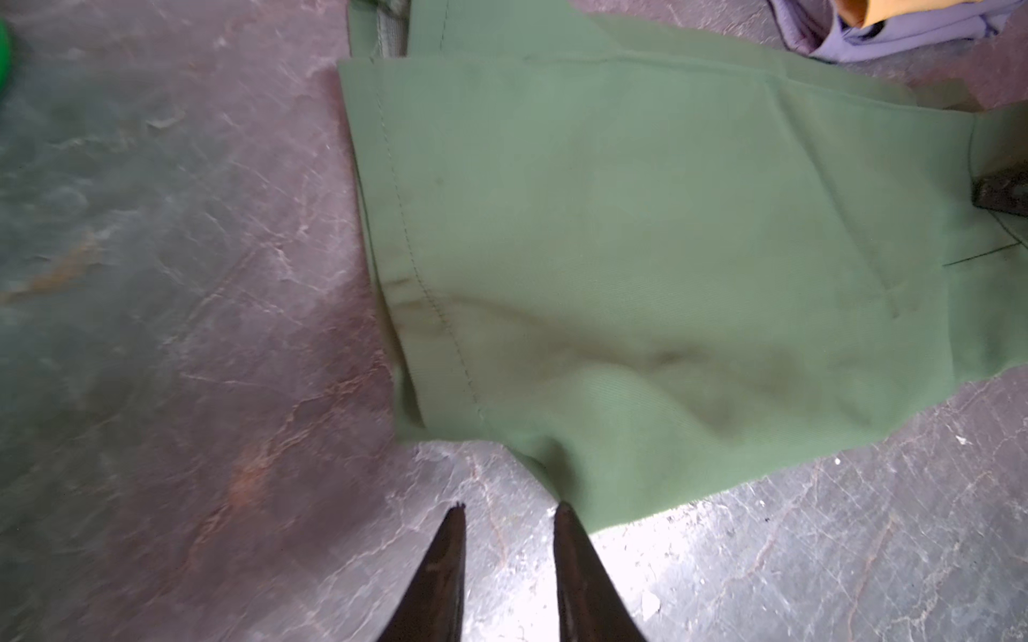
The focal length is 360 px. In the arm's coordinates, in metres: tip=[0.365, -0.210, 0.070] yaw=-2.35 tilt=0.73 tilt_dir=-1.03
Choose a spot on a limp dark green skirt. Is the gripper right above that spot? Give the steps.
Limp dark green skirt: at (639, 222)
Spot straight below the gripper: (480, 482)
Error right in the picture ≈ 0.073 m
Error up in the picture ≈ 0.108 m
Picture right, in the arm's axes = (cos(yaw), sin(yaw)) = (cos(-2.35), sin(-2.35)) = (-0.703, -0.711)
Picture up, in the arm's axes = (-sin(yaw), cos(yaw)) = (0.711, -0.703)
Move = error right * picture right + error up * picture up = 0.073 * (-0.703, -0.711) + 0.108 * (0.711, -0.703) = (0.025, -0.128) m
Goal = tip + move = (0.365, -0.210) + (0.025, -0.128) = (0.390, -0.338) m
Length of the move = sqrt(0.025^2 + (-0.128)^2) = 0.130 m
Lined up (within 0.02 m)? 0.130 >= 0.02, so no
